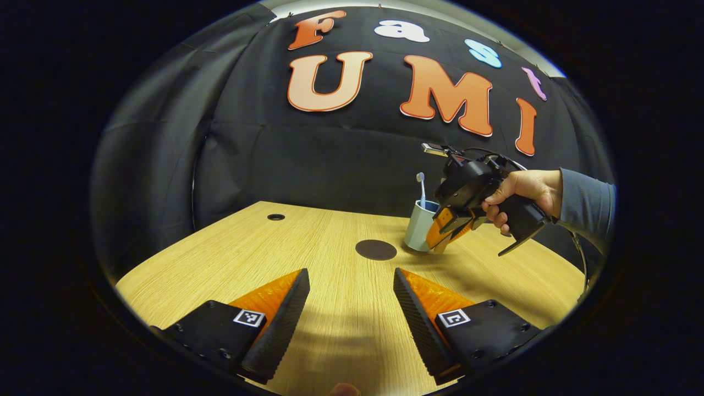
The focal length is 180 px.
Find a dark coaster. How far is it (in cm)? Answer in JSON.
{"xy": [372, 249], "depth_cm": 39.9}
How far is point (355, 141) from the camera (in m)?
0.57
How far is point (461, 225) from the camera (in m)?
0.27
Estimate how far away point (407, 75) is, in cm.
45.2
